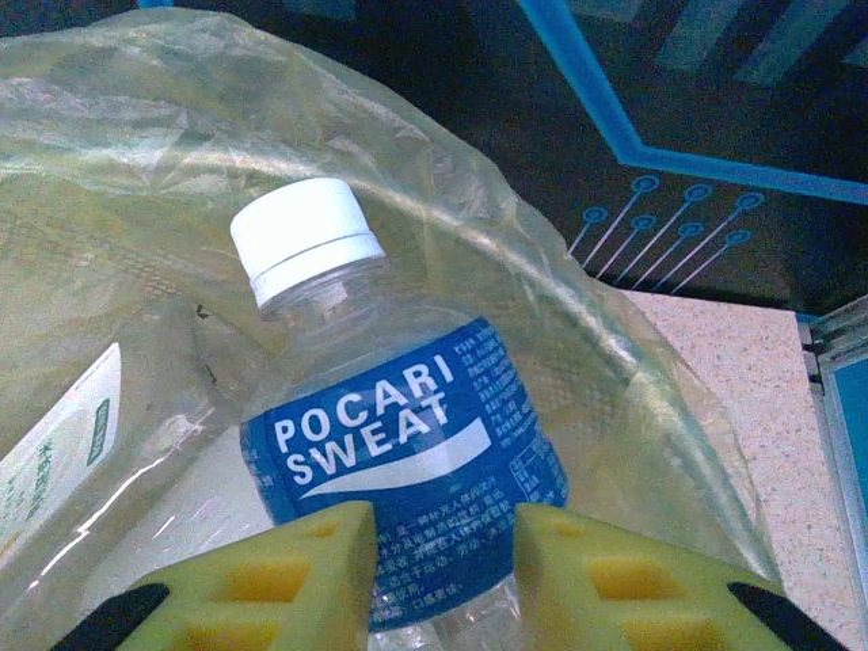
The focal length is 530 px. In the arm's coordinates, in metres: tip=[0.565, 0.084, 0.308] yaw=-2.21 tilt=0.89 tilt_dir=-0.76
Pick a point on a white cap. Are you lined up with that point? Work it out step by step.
White cap: at (305, 229)
Where the gripper would land if it went straight down: (441, 529)
Error right in the image ≈ -0.030 m
Error up in the image ≈ 0.062 m
Image right, in the arm's axes = (cos(yaw), sin(yaw)) = (cos(-2.21), sin(-2.21)) = (-0.597, -0.803)
Image up, in the arm's axes = (-sin(yaw), cos(yaw)) = (0.803, -0.597)
Move = error right × image right + error up × image up = -0.030 × (-0.597, -0.803) + 0.062 × (0.803, -0.597) = (0.068, -0.013) m
Goal = tip + move = (0.565, 0.084) + (0.068, -0.013) = (0.633, 0.071) m
Length of the move = √(0.068² + (-0.013)²) = 0.069 m
Lined up (within 0.02 m)? 0.069 ≥ 0.02, so no
